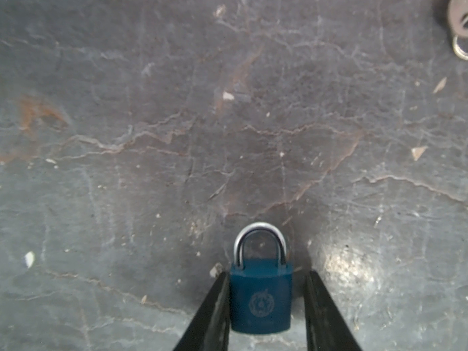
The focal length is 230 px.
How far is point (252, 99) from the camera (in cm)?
8.6
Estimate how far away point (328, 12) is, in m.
0.081
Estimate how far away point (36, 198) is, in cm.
9.2
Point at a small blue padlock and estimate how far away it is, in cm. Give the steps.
Location: (260, 298)
Endpoints: (230, 276), (291, 279)
Span in pixels = √((291 − 230)² + (279 − 276)²) = 61 px
Physical span ≈ 2.4 cm
Depth = focal length × physical span / span in pixels = 230 × 2.4 / 61 = 9.0 cm
